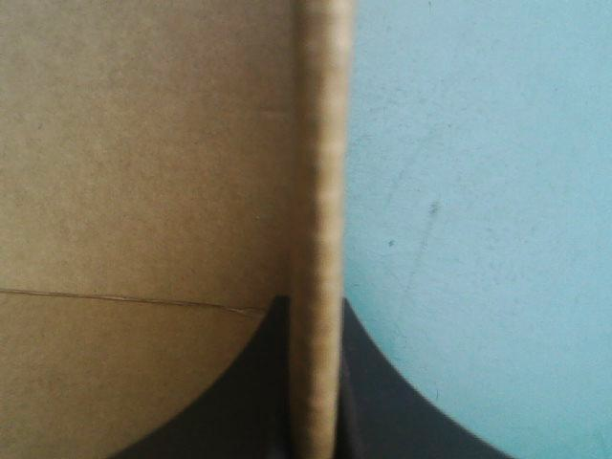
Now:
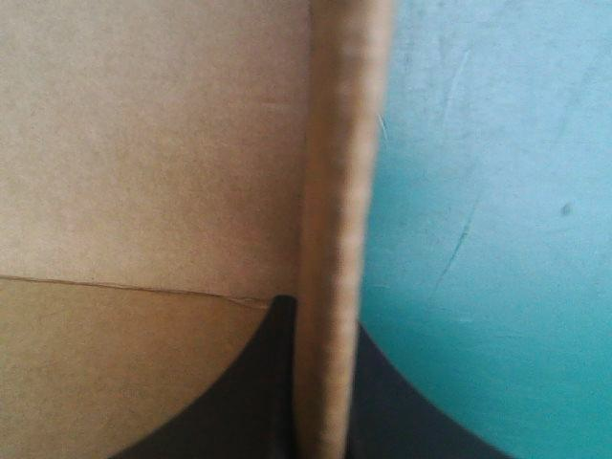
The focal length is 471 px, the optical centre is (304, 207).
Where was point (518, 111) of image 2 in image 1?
[363, 188]
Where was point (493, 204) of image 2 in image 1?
[350, 235]
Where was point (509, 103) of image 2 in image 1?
[358, 183]
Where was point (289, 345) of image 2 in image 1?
on the gripper
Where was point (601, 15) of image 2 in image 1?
[401, 148]
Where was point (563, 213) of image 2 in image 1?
[386, 244]
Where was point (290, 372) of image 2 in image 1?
on the gripper
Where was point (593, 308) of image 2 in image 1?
[404, 302]
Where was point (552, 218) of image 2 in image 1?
[380, 246]
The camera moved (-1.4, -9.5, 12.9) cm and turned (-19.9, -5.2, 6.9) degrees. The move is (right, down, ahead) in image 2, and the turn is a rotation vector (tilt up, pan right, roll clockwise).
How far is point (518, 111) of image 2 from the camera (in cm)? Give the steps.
Match in image 1: (363, 188)
Lens distortion: small
Without the rotation = (363, 188) rotated by (19.9, 5.2, -6.9) degrees = (401, 2)
Shift in x = 401 - 518 = -117 px
Pixels from centre = 401 - 304 = 97 px
Depth = (focal length * move right - pixels from centre * move ahead) / shift = (471 * (-1.4) - 97 * 12.9) / (-117) = (-659.4 - 1251.3) / (-117) = -1910.7 / (-117) = 16.3 cm
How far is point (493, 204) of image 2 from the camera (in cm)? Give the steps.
Match in image 1: (350, 235)
Lens distortion: small
Without the rotation = (350, 235) rotated by (19.9, 5.2, -6.9) degrees = (390, 58)
Shift in y = 58 - 204 = -146 px
Pixels from centre = 58 - 207 = -149 px
Depth = (focal length * move down - pixels from centre * move ahead) / shift = (471 * (-9.5) - (-149) * 12.9) / (-146) = (-4474.5 - (-1922.1)) / (-146) = -2552.4 / (-146) = 17.5 cm
